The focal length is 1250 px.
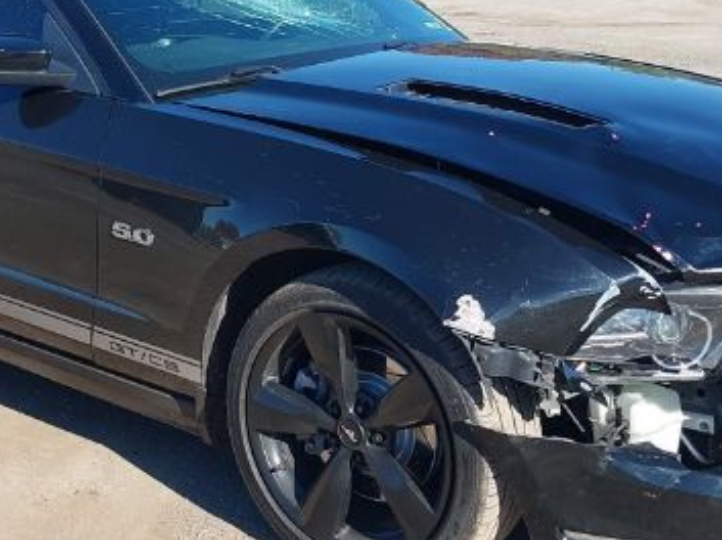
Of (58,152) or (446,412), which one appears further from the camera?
(58,152)

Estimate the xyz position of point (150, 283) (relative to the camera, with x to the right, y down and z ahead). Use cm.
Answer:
(-55, 4, 325)

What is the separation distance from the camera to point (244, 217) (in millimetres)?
3037

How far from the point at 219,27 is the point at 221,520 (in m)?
1.44

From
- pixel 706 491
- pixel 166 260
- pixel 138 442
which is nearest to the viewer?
pixel 706 491

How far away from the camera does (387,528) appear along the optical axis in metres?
3.13

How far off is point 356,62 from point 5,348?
136 cm

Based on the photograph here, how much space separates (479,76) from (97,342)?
4.29 feet

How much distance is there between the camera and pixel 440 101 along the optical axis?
3257 millimetres

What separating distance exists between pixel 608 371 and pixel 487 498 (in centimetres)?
39

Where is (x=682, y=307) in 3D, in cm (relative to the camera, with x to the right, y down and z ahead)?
(65, 7, 267)

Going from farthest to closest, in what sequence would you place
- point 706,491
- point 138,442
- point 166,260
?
point 138,442 > point 166,260 > point 706,491

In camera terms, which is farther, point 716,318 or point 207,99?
point 207,99

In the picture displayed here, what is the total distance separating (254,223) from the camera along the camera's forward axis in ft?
9.90

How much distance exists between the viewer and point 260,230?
9.86 ft

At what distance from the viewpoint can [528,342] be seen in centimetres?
267

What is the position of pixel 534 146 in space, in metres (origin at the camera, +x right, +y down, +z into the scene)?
(0.40, -0.29, 2.96)

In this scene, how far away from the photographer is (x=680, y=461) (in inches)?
105

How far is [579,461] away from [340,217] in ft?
2.43

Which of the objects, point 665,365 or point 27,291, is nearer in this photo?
point 665,365

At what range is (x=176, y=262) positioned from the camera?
3.18m

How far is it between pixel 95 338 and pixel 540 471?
52.4 inches

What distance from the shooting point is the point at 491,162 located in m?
2.88
